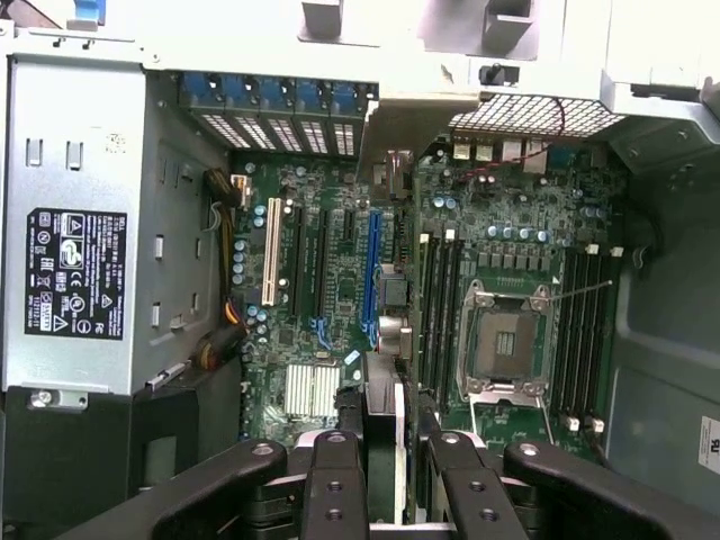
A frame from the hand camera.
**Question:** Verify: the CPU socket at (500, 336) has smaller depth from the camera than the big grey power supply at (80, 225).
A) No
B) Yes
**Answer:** A) No

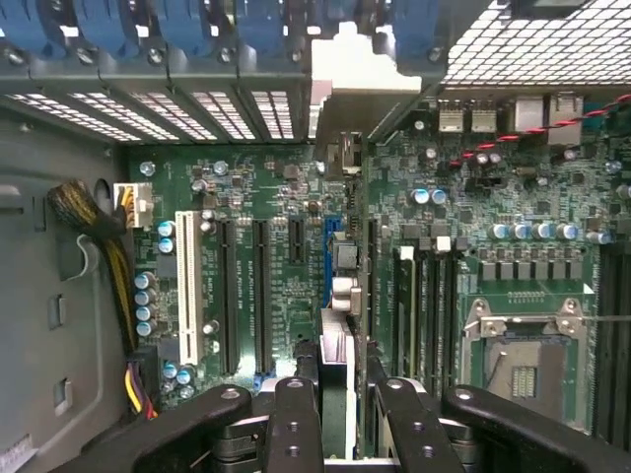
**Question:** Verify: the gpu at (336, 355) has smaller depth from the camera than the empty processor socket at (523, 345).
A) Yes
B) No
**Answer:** A) Yes

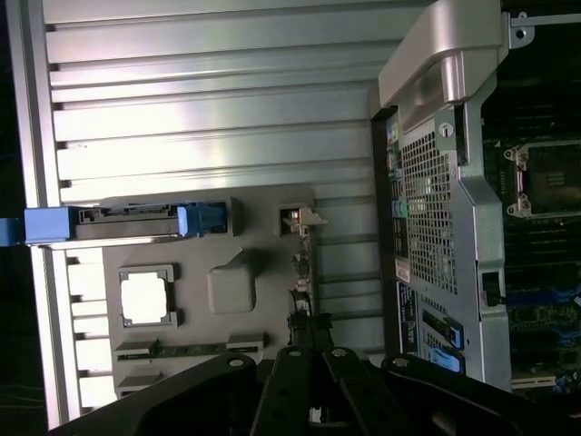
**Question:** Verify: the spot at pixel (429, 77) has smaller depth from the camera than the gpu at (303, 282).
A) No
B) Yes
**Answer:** B) Yes

